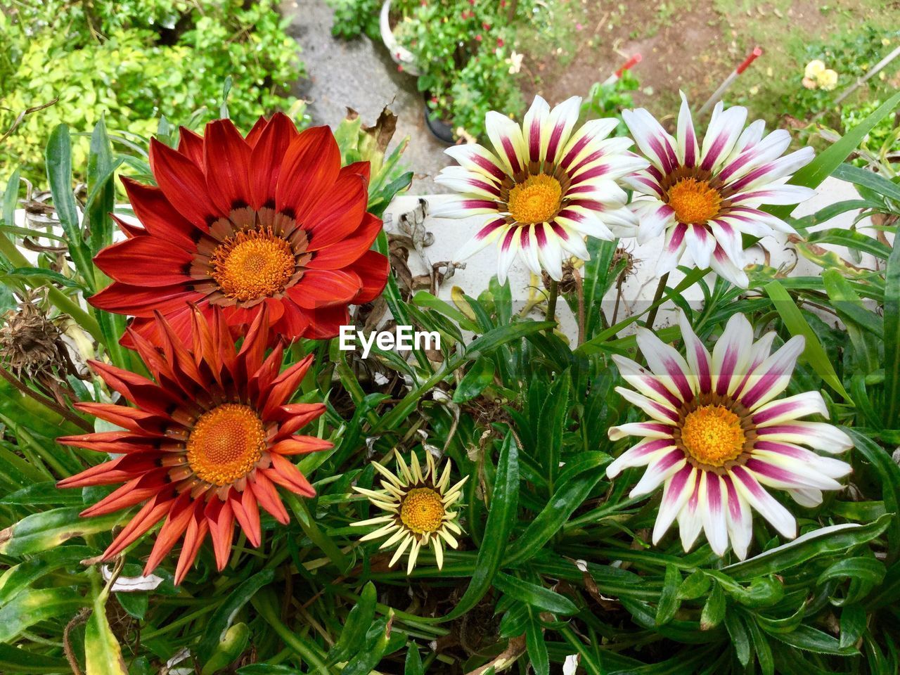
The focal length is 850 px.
line length the red petal at column 142, row 299 to the small yellow flower at column 415, row 510 (meters) ... 0.118
more distant: the orange-red gazania flower at column 247, row 232 or point column 803, row 442 ... orange-red gazania flower at column 247, row 232
depth of the small yellow flower at column 415, row 510 (meters) ... 0.304
viewer distance to the white and pink striped flower at column 725, row 434 (meters) ... 0.276
closest between point column 236, row 230 and point column 147, row 418 ... point column 147, row 418
the red petal at column 142, row 299 distance to camera (meters) ... 0.279
est. distance the orange-red gazania flower at column 247, row 232 to the white and pink striped flower at column 725, row 434 (meters) ... 0.178
Distance (point column 800, row 447, point column 236, row 230) (meters) ... 0.201
